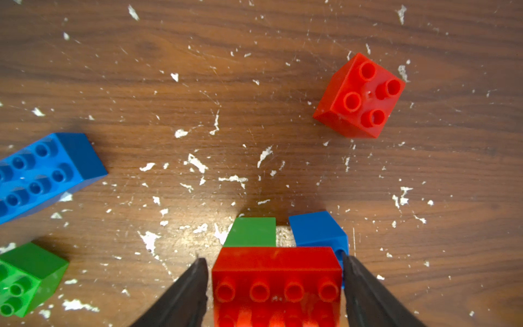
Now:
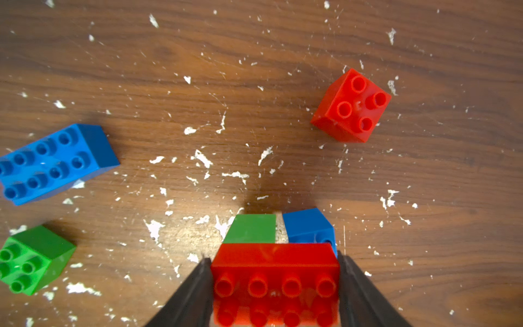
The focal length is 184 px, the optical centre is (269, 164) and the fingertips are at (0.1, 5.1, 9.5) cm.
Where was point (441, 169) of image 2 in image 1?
[460, 162]
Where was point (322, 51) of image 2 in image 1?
[323, 36]
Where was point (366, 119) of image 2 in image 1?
[377, 111]
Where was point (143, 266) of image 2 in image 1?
[141, 279]
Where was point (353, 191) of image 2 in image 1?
[363, 190]
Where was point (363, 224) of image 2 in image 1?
[374, 225]
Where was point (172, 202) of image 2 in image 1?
[167, 211]
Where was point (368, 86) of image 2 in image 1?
[378, 73]
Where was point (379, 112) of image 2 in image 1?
[392, 102]
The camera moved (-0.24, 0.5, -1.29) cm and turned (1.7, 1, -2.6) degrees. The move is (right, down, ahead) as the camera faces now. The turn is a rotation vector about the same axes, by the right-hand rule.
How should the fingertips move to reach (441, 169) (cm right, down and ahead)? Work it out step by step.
Match in image 1: (460, 162)
Lens distortion: small
With the camera's turn undone = (460, 162) rotated by (-1.7, -1, 2.6) degrees = (453, 176)
Disparity in x = 453 - 441 = 12 px
Pixels from centre = 453 - 269 = 184 px
Depth = (focal length * move right - pixels from centre * move ahead) / disparity = (184 * (-0.24) - 184 * (-1.29)) / 12 = (-44.16 - (-237.36)) / 12 = 193.2 / 12 = 16.1 cm
Right of the camera = (x - centre x) * depth / focal length = (441 - 269) * 16.1 / 184 = 15.1 cm
Down from the camera = (y - centre y) * depth / focal length = (169 - 164) * 16.1 / 184 = 0.4 cm
From the fingertips = (right, down, depth) - fingertips = (15.1, 0.4, 16.1) - (0.1, 5.1, 9.5) = (15.0, -4.7, 6.6) cm
Between the fingers? no
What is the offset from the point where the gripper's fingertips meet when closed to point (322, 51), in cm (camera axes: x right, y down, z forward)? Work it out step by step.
Match in image 1: (323, 36)
Lens distortion: small
With the camera's turn undone = (323, 36) rotated by (-1.7, -1, 2.6) degrees = (324, 47)
Disparity in y = 47 - 51 = -4 px, too small to triangulate
Depth by eye ≈ 14.5 cm
Right of the camera ≈ 4.1 cm
Down from the camera ≈ -8.4 cm
From the fingertips = (right, down, depth) - fingertips = (4.1, -8.4, 14.5) - (0.1, 5.1, 9.5) = (4.0, -13.5, 5.0) cm
Between the fingers? no
